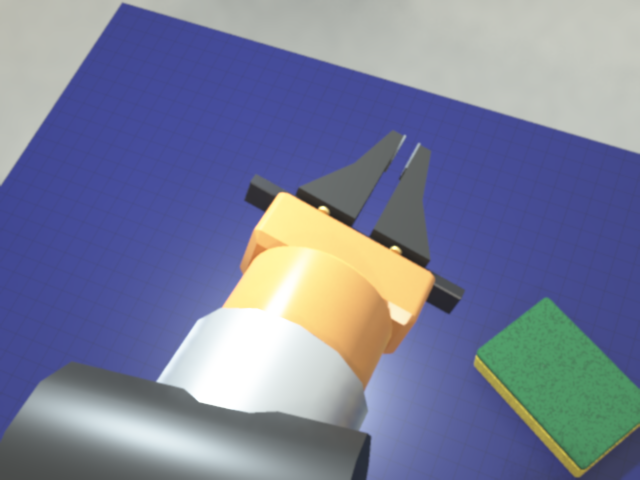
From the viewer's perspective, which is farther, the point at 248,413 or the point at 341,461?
the point at 248,413

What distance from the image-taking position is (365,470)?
0.312 meters

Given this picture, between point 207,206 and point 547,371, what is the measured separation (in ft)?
0.900

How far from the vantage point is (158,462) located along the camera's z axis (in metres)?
0.263

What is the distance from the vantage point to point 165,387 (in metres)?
0.296

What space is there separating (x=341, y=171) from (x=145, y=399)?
6.02 inches

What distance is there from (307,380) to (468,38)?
1401 millimetres

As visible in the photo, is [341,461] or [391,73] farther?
[391,73]

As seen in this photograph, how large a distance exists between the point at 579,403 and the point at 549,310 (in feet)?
0.212

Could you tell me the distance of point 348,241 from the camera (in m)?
0.367

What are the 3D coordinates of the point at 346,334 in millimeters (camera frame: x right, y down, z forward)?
(9, 34, 325)

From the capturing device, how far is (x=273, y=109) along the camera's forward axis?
2.366 ft

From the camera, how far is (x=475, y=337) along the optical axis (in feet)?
2.038

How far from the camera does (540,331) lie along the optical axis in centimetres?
59.4

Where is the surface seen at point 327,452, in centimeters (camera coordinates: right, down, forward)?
(0.2, 6.3, 26.9)

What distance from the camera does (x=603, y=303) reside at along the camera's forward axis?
62.7 cm

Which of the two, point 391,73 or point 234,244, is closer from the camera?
point 234,244
